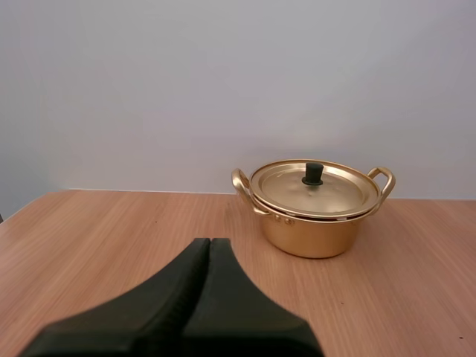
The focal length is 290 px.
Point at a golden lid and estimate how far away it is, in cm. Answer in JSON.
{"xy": [314, 189], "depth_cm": 36.8}
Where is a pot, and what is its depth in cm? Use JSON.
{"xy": [311, 204], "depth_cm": 34.1}
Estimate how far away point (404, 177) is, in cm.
49.6
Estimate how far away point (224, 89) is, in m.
0.443
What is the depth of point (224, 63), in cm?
42.6
